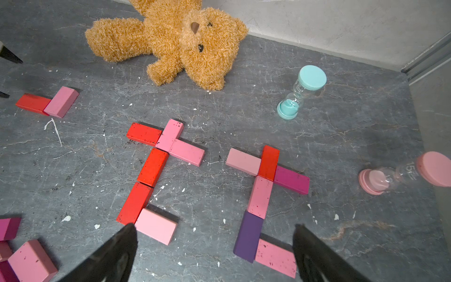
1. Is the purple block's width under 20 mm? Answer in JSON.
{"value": false}
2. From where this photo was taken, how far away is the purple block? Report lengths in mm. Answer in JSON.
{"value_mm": 245}
